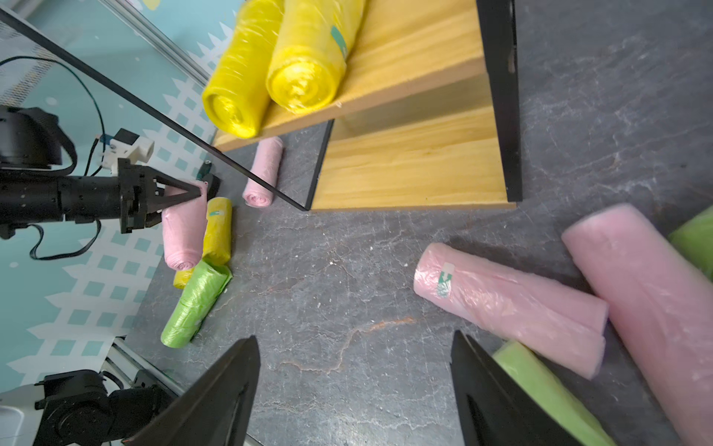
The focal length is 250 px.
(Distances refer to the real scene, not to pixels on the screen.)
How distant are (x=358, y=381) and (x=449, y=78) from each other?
279 mm

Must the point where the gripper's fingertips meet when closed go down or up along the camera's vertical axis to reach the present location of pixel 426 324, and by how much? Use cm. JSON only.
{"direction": "down", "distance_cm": 5.4}

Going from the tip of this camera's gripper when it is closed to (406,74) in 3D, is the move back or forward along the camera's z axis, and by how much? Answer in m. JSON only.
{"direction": "forward", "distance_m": 0.062}

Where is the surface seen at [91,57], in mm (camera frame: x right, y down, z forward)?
(-633, -358, 605)

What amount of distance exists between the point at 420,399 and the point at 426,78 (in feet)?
0.84

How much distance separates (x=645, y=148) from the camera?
219mm

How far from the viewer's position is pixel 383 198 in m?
0.34

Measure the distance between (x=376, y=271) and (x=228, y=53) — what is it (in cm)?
25.7

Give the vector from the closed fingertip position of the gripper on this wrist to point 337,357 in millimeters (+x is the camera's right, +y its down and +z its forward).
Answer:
(-17, 107, 202)

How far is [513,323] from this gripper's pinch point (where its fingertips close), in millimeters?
153

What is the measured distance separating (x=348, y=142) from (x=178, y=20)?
645mm

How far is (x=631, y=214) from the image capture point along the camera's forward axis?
0.17 m

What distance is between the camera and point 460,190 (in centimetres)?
28.5

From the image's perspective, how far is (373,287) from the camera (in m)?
0.31

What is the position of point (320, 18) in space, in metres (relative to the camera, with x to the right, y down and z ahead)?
(-0.020, -0.123, 0.168)

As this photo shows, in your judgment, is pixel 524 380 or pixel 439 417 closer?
pixel 524 380

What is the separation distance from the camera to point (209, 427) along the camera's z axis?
0.06 m

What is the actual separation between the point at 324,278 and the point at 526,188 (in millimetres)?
263

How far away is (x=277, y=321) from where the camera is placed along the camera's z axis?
0.37 meters

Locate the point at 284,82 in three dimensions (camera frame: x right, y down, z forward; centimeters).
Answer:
(-4.7, -8.7, 17.6)

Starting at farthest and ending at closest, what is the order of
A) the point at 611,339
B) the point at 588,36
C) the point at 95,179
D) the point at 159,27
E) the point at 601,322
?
1. the point at 159,27
2. the point at 95,179
3. the point at 588,36
4. the point at 611,339
5. the point at 601,322

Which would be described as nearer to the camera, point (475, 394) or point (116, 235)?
point (475, 394)

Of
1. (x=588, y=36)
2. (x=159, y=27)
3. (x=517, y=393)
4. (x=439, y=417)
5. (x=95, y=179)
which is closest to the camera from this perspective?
(x=517, y=393)

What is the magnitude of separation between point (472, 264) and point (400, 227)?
4.46 inches

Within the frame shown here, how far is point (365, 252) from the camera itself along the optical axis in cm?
33.1

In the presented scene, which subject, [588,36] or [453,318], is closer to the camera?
[453,318]

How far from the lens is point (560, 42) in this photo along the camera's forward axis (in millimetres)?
298
